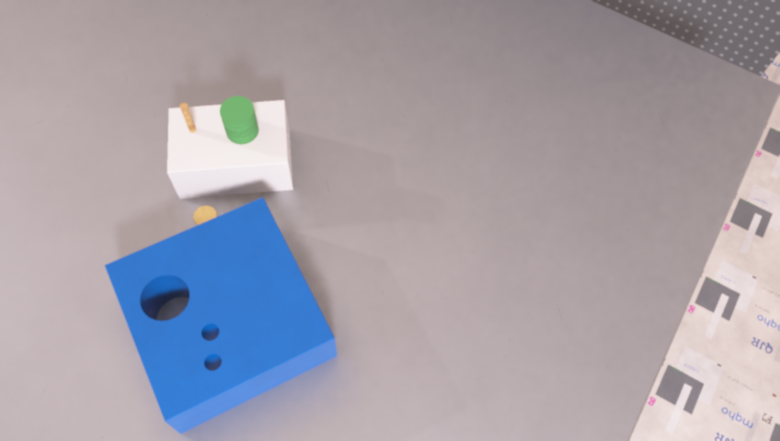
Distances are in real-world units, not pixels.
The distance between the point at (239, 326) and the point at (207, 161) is 13.8cm.
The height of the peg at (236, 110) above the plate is 2.8cm.
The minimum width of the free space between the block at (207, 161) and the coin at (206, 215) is 0.9cm.
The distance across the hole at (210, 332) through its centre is 1.2cm.
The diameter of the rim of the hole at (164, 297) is 3.4cm.
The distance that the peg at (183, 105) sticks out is 3.2cm.
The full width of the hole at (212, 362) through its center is 1.2cm.
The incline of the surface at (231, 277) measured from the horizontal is 0 degrees.
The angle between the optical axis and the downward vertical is 26 degrees.
